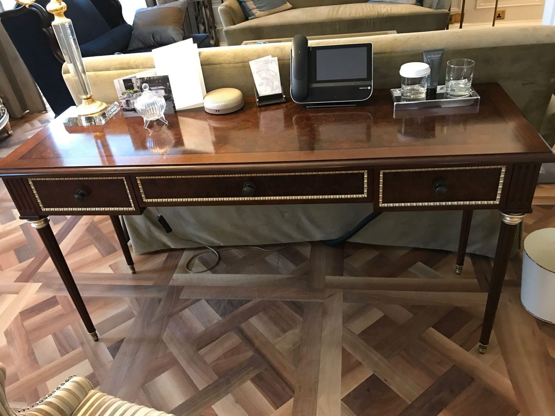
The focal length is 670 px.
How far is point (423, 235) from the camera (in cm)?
237.2
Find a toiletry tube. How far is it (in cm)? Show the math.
Pixel: (434, 69)
Edge pixels: (431, 99), (434, 49)
Span in the image = sqrt((434 - 431)**2 + (99 - 49)**2) = 50 px
True span ~ 14.1 cm
Distance from the camera = focal length * true span / span in the image = 670 * 14.1 / 50 = 188.9 cm
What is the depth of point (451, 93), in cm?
188.3
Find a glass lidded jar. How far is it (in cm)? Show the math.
Pixel: (150, 106)
Edge pixels: (142, 85), (165, 124)
Span in the image = sqrt((165 - 142)**2 + (124 - 85)**2) = 45 px
True span ~ 13.0 cm
Distance from the camera = focal length * true span / span in the image = 670 * 13.0 / 45 = 193.6 cm
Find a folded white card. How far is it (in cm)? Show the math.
Pixel: (182, 72)
Edge pixels: (171, 44), (194, 106)
Span in the image = sqrt((194 - 171)**2 + (106 - 44)**2) = 66 px
True span ~ 19.9 cm
Distance from the camera = focal length * true span / span in the image = 670 * 19.9 / 66 = 202.0 cm
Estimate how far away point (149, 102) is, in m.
1.92
